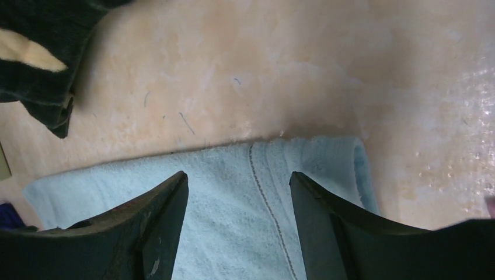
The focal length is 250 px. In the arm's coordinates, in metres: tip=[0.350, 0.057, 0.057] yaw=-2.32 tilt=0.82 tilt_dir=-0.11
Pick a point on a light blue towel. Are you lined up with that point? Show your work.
Light blue towel: pixel (239, 239)
Spot straight below the gripper: (271, 159)
Error right in the image ≈ -0.029 m
Error up in the image ≈ -0.079 m
Image right, in the arm's axes = (cos(yaw), sin(yaw)) = (cos(-2.32), sin(-2.32)) = (-0.681, -0.732)
Image up, in the arm's axes = (-sin(yaw), cos(yaw)) = (0.732, -0.681)
Move = error right × image right + error up × image up = -0.029 × (-0.681, -0.732) + (-0.079) × (0.732, -0.681) = (-0.038, 0.075) m
Target = tip + move = (0.350, 0.057) + (-0.038, 0.075) = (0.312, 0.132) m
Length of the move = √((-0.038)² + 0.075²) = 0.084 m
Lined up (within 0.02 m)? 0.084 ≥ 0.02, so no
